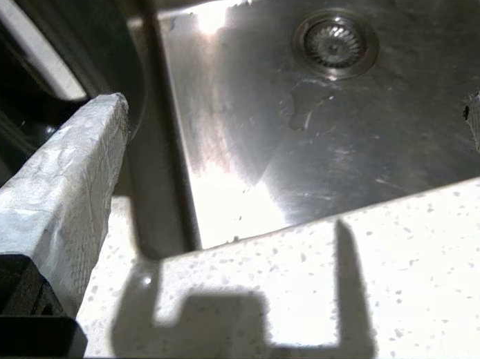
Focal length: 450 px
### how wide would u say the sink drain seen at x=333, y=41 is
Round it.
Probably around 11cm.

